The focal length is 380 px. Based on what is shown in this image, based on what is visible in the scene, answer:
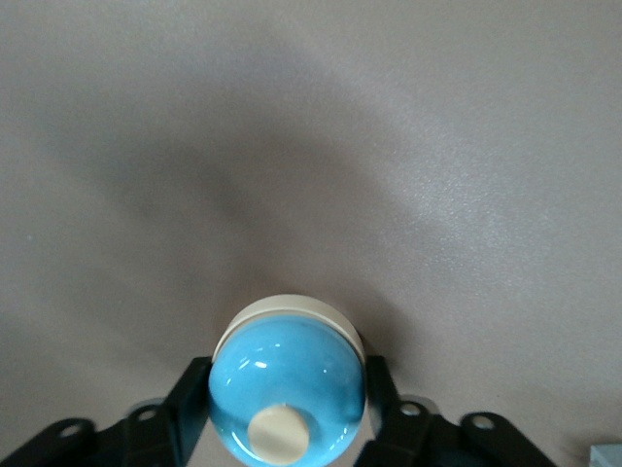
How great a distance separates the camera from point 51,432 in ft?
0.332

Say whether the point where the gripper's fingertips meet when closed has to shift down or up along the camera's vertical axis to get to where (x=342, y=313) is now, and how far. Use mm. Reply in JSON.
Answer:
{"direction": "up", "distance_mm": 29}

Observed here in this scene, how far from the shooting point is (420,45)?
0.427 ft

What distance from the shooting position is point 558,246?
140 mm

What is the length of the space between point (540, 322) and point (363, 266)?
73 mm

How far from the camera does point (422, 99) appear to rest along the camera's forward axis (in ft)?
0.437

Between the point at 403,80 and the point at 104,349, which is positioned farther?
the point at 104,349

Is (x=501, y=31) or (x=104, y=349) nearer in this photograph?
(x=501, y=31)

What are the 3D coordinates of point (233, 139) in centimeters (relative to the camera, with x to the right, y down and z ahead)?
(-3.0, -3.5, 13.9)

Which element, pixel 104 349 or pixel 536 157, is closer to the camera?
pixel 536 157

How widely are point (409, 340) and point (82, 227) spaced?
0.452 ft

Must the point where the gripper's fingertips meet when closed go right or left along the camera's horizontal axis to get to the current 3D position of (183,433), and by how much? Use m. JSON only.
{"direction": "left", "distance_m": 0.031}

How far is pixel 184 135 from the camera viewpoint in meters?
0.140

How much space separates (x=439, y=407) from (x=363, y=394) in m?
0.042

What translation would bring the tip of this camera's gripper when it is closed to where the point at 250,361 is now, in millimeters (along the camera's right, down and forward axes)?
(-10, -18, -40)

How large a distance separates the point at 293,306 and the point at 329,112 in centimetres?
7.3

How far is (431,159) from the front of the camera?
0.137 meters

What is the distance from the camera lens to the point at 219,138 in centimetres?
14.0

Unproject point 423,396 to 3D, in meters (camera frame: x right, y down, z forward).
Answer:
(0.045, 0.066, 0.154)

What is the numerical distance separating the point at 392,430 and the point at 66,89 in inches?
6.32

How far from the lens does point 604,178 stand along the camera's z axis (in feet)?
0.441

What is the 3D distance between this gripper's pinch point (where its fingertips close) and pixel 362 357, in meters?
0.039

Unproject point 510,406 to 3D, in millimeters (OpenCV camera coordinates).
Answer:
(81, 70, 152)

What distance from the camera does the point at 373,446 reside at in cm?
8.9

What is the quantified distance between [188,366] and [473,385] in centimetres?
11.8
